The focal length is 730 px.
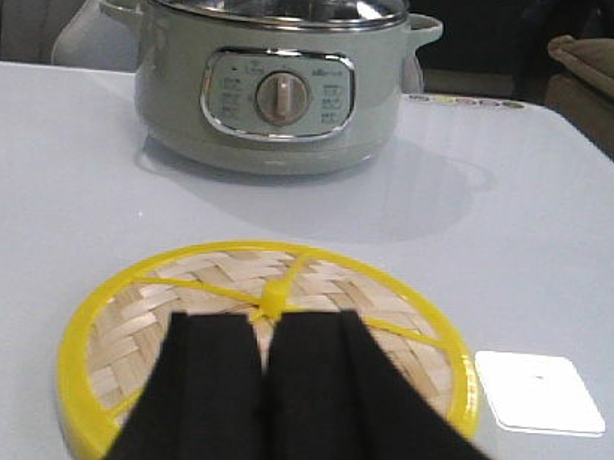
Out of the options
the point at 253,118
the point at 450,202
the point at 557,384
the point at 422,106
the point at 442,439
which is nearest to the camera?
the point at 442,439

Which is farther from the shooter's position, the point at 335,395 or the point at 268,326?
the point at 268,326

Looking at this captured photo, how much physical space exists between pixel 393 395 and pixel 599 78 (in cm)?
160.3

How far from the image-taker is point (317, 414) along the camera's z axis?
0.094 metres

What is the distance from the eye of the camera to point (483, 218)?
61.8 cm

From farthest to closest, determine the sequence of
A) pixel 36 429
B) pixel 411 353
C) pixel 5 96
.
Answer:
pixel 5 96 → pixel 411 353 → pixel 36 429

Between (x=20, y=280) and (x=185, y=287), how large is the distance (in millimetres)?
122

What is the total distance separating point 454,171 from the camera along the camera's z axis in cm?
70.4

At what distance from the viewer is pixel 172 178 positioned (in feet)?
2.028

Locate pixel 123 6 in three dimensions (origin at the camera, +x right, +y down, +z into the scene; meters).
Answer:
(-0.166, -0.202, 0.645)

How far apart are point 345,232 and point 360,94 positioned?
0.389 feet

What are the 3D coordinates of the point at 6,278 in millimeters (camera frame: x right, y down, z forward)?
(-191, 31, 462)

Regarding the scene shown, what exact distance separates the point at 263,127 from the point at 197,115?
0.056 metres

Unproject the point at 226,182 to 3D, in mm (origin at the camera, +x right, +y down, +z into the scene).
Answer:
(-69, -40, 624)

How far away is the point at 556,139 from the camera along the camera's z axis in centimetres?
81.4

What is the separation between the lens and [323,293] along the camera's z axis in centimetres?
42.7

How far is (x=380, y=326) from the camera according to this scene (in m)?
0.409

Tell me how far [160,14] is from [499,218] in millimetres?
325

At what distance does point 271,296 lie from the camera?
40.2cm

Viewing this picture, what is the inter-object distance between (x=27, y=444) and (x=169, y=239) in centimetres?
20.5

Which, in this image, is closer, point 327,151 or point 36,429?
point 36,429

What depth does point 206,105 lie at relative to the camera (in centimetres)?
57.7

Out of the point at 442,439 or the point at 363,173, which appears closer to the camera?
the point at 442,439
